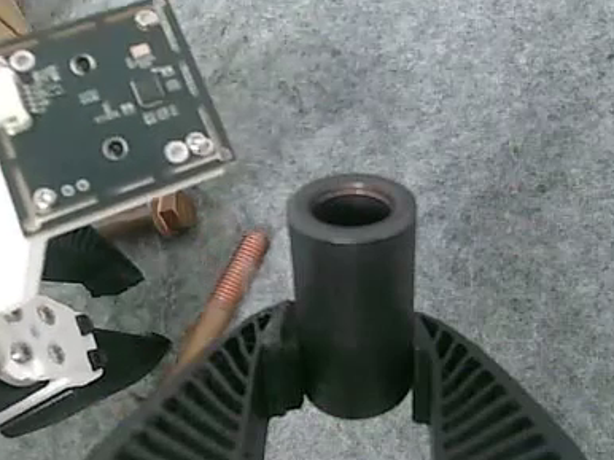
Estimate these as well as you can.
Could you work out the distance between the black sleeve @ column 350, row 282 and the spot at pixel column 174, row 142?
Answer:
approximately 4.7 centimeters
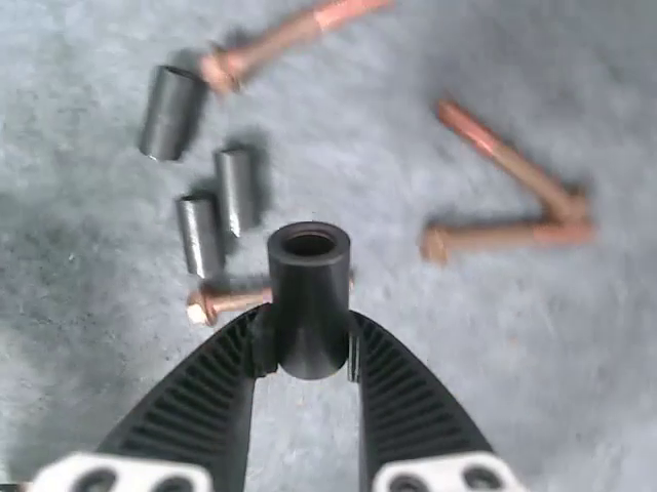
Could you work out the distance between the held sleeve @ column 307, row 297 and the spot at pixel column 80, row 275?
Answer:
approximately 15.2 centimeters
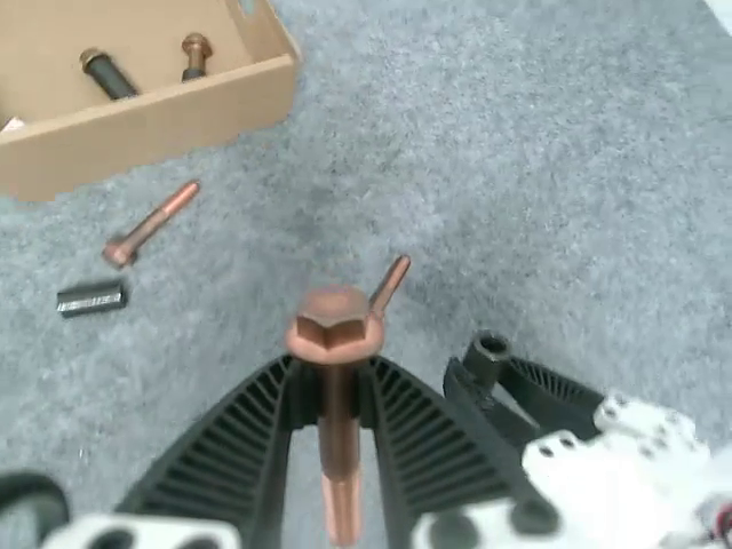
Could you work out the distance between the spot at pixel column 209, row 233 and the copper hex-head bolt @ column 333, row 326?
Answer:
approximately 20.0 centimeters
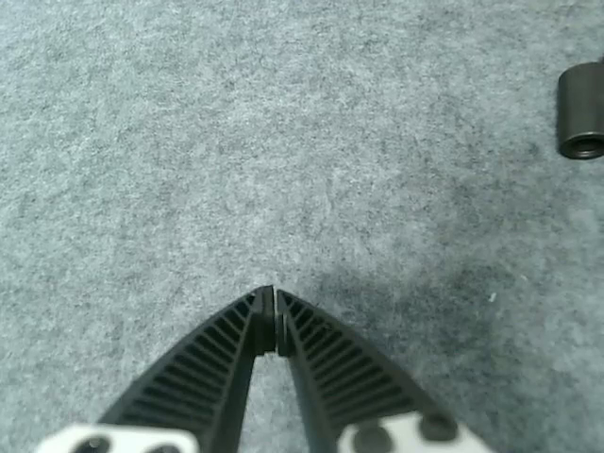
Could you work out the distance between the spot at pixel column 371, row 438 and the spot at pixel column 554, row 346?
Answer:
approximately 12.1 centimeters
